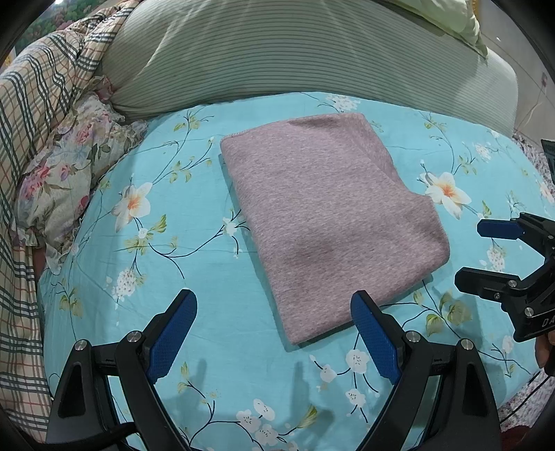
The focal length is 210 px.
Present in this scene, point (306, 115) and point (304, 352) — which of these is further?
point (306, 115)

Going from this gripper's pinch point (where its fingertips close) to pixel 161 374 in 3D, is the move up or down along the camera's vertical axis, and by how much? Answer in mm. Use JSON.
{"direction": "down", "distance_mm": 23}

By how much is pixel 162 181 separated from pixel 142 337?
33.9cm

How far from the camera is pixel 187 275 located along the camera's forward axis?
25.5 centimetres

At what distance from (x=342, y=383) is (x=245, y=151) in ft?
1.060

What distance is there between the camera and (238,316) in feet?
0.739

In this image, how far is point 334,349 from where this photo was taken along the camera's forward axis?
7.75 inches

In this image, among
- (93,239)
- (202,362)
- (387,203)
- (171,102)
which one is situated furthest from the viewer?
(171,102)

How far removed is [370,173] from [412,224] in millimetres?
92

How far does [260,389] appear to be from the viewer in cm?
17.8

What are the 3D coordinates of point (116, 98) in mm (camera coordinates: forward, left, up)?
(372, 424, 364)

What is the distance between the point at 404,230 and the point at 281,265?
157 millimetres

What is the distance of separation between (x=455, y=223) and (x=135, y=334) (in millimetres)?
407

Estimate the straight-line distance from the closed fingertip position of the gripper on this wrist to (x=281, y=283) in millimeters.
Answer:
82

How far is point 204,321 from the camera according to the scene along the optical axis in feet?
0.734

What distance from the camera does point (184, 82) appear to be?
0.374m

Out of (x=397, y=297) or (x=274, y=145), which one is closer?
(x=397, y=297)

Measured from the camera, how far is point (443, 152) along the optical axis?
31.9cm

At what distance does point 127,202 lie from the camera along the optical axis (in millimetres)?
332

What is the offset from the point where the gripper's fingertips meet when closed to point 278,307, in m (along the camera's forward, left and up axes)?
(0.075, -0.005, -0.039)

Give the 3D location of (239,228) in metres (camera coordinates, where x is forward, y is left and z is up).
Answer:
(0.286, 0.045, 0.006)

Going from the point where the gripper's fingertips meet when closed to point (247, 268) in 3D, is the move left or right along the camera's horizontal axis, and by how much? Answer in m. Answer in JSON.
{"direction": "left", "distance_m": 0.032}

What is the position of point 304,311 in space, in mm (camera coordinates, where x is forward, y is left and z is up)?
(197, -30, -76)

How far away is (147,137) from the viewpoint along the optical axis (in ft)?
1.362

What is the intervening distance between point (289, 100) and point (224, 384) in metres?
0.504

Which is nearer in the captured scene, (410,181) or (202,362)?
(202,362)

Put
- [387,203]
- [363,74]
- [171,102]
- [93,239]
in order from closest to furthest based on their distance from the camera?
[387,203]
[93,239]
[363,74]
[171,102]
